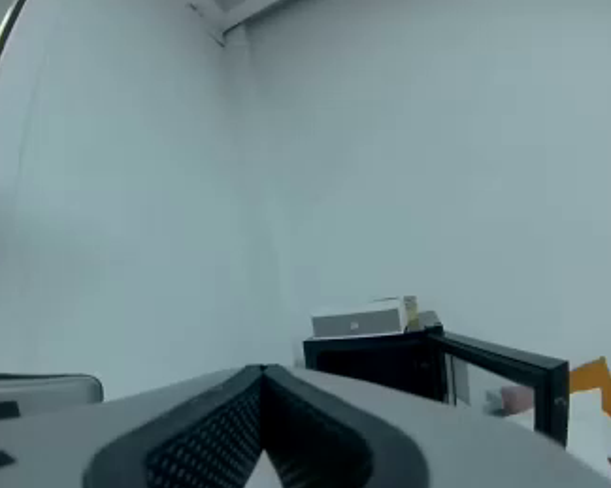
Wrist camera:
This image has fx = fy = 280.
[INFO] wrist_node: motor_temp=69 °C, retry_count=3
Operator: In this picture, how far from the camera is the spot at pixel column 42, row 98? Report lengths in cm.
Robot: 46.2 centimetres.
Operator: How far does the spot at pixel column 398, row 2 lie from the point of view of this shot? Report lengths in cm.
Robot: 112.4 centimetres.
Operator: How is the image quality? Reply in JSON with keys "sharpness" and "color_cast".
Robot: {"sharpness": "blurry", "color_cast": "blue-green"}
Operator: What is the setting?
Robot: It is an indoor corner with plain, pale walls.
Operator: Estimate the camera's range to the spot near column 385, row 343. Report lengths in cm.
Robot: 70.0 centimetres.
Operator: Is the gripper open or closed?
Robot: It looks closed.
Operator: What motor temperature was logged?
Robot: 69 °C
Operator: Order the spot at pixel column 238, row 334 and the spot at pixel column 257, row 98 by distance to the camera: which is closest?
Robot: The spot at pixel column 238, row 334.
